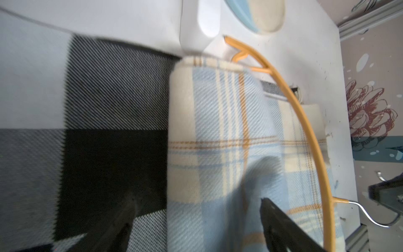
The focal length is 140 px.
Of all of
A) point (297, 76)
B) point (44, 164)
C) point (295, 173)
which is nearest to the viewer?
point (44, 164)

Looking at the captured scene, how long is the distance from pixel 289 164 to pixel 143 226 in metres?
0.212

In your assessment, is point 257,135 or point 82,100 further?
point 257,135

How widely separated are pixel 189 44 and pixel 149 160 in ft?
0.437

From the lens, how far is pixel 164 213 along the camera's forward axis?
5.57 inches

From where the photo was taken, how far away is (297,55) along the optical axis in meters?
0.355

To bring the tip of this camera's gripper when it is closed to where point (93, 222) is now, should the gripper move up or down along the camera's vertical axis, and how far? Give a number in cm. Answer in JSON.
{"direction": "down", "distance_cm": 2.3}

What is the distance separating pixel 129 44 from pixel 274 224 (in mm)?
176

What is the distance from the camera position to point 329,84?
0.460 meters

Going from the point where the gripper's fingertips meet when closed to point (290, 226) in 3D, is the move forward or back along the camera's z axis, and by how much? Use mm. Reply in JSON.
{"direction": "back", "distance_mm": 27}

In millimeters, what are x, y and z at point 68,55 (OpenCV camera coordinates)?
(-106, -52, 114)

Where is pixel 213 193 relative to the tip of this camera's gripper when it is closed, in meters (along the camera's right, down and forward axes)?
(0.012, 0.003, 0.021)

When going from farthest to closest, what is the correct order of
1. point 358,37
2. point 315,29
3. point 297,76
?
point 358,37 > point 315,29 > point 297,76

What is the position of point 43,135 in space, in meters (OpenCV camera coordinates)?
(-0.113, 0.008, 0.102)

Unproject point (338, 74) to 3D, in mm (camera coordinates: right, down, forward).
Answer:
(522, -171, 526)

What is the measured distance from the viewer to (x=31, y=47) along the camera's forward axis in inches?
4.13

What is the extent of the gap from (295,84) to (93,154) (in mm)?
395

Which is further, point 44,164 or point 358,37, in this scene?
point 358,37

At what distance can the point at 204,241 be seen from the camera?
11.1cm

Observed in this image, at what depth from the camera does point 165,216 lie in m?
0.142

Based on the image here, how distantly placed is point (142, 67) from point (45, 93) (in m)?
0.076

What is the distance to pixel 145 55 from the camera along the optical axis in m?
0.145

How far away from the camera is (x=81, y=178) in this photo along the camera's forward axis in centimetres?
11.1

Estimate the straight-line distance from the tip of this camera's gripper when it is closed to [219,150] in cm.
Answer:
4.2

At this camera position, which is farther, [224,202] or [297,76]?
[297,76]

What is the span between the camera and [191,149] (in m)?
0.115

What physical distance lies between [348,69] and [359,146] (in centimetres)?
30.5
